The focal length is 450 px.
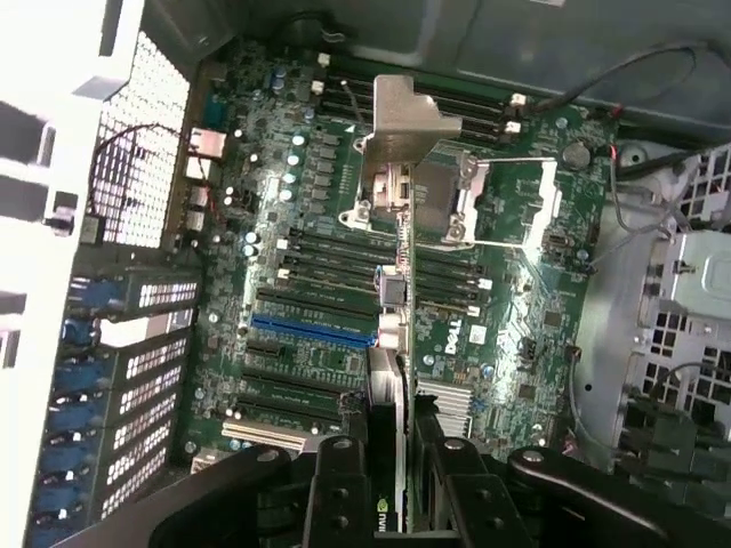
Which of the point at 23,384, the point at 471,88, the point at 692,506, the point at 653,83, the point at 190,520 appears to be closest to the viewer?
the point at 190,520

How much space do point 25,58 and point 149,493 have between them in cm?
34.7

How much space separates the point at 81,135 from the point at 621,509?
221mm

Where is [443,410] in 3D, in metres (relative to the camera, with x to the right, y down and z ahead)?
(0.059, 0.097, 0.331)

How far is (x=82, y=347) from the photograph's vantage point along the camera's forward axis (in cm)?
22.4

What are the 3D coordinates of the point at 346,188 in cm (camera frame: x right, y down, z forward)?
(-1.3, -6.7, 33.5)

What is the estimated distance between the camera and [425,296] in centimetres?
33.4

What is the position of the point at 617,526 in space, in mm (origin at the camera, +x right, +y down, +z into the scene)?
(46, 45, 81)

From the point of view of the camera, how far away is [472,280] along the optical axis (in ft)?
1.09

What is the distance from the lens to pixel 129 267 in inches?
9.33

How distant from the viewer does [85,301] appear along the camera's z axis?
0.698 ft

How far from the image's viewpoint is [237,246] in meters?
0.34

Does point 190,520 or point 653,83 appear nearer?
point 190,520

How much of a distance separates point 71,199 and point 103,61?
0.219 feet

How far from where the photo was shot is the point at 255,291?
0.34 meters

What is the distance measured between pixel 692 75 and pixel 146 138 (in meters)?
0.33

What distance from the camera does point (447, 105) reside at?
0.33 metres

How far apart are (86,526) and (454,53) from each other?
0.36m

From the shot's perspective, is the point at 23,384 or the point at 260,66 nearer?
the point at 23,384

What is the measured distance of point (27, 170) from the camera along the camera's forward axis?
0.35m

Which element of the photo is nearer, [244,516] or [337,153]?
[244,516]

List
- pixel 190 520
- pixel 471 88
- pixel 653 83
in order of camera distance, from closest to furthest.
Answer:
pixel 190 520 < pixel 653 83 < pixel 471 88

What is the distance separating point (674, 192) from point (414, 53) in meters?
0.23
